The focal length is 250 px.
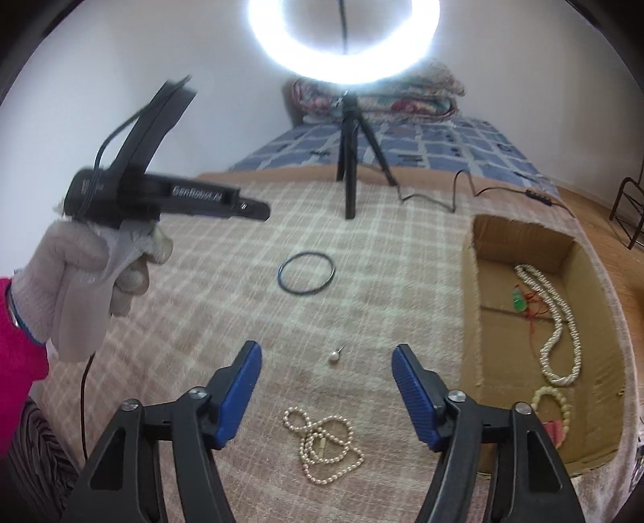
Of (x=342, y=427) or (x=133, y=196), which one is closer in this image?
(x=133, y=196)

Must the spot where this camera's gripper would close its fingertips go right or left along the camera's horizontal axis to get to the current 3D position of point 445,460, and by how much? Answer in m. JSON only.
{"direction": "right", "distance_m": 0.031}

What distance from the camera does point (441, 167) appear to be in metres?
0.51

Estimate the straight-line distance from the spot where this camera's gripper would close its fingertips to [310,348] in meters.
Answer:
0.10

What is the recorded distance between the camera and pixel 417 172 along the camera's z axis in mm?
453

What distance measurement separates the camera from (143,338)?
0.26 metres

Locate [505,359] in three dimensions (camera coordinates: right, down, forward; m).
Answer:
(0.170, 0.075, 0.178)

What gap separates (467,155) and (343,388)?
719 millimetres

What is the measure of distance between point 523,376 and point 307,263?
277 mm

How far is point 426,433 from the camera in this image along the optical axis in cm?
6.7

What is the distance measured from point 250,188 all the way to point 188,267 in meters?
0.24

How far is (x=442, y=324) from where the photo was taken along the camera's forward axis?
8.71 inches

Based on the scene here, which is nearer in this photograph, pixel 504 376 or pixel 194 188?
pixel 194 188

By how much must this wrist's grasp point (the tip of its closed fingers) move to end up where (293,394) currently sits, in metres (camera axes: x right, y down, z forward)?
(-0.028, 0.064, 0.070)

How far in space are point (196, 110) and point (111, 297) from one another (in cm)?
67.9

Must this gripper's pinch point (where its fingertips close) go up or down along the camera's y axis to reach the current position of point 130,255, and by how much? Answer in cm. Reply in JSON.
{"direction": "up", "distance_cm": 5.4}

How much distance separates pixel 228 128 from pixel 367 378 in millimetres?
839

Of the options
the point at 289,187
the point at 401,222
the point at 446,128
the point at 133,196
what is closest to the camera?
the point at 133,196

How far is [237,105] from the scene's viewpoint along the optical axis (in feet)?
2.20

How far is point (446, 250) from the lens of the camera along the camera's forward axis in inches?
11.53

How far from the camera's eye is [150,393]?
20.8cm

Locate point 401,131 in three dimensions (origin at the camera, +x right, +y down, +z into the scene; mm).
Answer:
(290, -553, 771)

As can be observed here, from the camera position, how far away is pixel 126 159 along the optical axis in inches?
4.15

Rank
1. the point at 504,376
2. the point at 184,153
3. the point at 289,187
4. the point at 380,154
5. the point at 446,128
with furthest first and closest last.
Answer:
the point at 446,128 → the point at 184,153 → the point at 289,187 → the point at 380,154 → the point at 504,376

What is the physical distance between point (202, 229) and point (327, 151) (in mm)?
425

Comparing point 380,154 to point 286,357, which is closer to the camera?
point 286,357

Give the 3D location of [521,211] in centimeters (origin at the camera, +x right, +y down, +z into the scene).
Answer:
(35.9, -12.5, 33.0)
